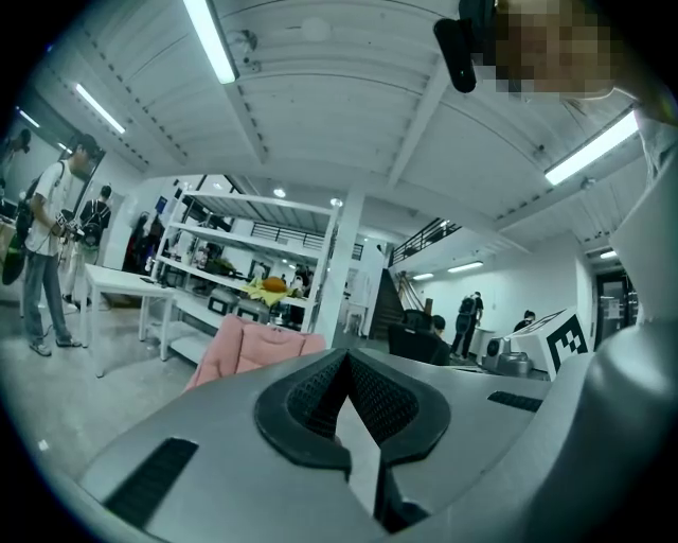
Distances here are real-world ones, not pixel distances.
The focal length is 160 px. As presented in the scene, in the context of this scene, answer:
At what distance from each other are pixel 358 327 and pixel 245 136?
4037 millimetres

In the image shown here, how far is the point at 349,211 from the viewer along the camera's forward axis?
6.057 feet

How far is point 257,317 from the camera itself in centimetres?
135.3

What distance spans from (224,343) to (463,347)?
10.795 feet

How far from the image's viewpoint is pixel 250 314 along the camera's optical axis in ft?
4.406

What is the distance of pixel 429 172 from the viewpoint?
165.9 centimetres

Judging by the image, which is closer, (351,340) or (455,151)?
(455,151)

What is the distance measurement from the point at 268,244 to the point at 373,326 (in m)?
3.125

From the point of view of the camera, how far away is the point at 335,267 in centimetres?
172.4

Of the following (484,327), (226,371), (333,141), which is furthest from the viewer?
(484,327)

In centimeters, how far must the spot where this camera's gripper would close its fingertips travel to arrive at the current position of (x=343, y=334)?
369.3

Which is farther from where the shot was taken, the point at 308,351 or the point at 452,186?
the point at 452,186

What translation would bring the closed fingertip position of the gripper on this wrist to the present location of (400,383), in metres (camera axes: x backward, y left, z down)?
(0.051, -0.018, -0.004)

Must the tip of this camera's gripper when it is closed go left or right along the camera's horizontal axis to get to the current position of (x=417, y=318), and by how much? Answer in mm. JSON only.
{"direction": "right", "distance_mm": 634}

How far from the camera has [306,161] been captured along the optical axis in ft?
6.497

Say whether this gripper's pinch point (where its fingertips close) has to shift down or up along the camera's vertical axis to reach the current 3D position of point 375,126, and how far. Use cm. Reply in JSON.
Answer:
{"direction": "up", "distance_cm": 152.5}

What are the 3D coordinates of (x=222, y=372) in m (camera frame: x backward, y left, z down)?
(-0.595, 0.583, 0.502)

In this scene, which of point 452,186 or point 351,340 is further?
point 351,340

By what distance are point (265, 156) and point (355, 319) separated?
12.099 feet

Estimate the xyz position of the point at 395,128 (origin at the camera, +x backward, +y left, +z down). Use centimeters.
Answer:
(-126.4, -53.8, -143.1)

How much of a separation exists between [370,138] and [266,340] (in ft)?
6.882

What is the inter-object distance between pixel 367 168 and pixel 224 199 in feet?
5.877

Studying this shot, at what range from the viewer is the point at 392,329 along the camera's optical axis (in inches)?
54.64

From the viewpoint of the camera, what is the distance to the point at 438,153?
1359mm

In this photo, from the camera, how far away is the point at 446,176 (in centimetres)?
162.7

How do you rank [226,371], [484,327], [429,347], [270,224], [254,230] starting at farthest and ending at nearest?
1. [254,230]
2. [484,327]
3. [270,224]
4. [429,347]
5. [226,371]

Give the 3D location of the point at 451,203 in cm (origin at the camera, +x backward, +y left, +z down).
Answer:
(-198.2, -160.1, -98.3)
